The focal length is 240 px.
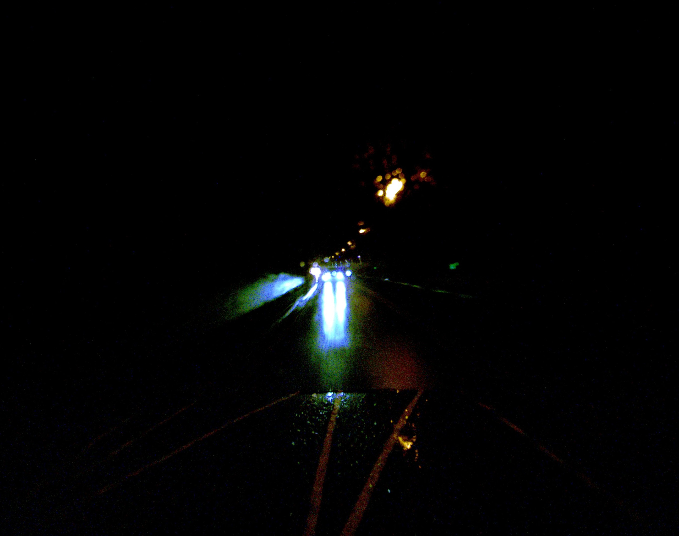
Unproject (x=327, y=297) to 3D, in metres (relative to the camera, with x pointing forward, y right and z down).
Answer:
(13.46, -0.77, 1.54)

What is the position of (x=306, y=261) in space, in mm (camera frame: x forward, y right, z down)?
(27404, -3986, -1044)

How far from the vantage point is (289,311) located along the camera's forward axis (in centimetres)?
894

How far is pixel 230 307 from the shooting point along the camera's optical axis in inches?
267

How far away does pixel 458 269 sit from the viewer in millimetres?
14422

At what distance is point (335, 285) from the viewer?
28641 millimetres

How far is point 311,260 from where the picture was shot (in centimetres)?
3605

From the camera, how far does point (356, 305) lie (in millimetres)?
10313

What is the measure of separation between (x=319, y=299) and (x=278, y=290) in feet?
7.46

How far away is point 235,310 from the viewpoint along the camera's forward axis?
7.01m

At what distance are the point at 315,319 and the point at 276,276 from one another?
5.34 m

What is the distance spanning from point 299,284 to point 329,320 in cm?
1193

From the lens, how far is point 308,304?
447 inches

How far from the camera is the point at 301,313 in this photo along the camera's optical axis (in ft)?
29.6

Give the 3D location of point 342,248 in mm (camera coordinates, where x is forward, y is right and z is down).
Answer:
(42589, 337, -3915)

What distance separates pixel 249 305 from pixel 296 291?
8.47 meters

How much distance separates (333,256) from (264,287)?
2364 inches
